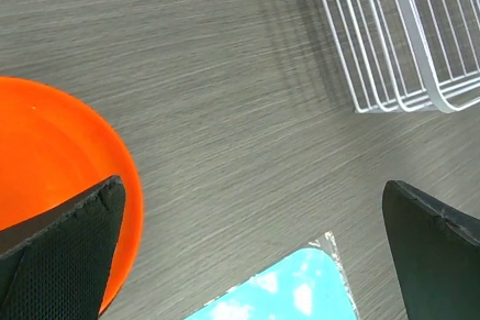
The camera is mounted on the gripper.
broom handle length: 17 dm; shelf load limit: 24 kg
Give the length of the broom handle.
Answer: 17 dm
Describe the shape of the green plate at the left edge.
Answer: It's orange, not green, and round.
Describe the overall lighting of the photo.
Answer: Fairly bright and even, with soft shadows.
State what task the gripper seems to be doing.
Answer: The gripper is open and empty above a table, perhaps about to move a plate to or from the wire rack, though the exact task isn't clear.
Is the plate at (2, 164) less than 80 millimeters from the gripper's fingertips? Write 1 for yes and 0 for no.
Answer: 0
